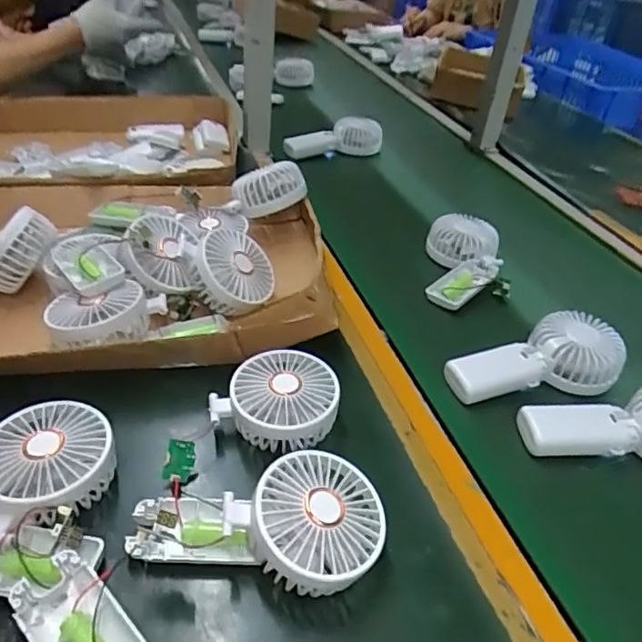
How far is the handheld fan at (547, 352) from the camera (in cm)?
51.4
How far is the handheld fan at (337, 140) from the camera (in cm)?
93.7
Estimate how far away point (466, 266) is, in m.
0.64
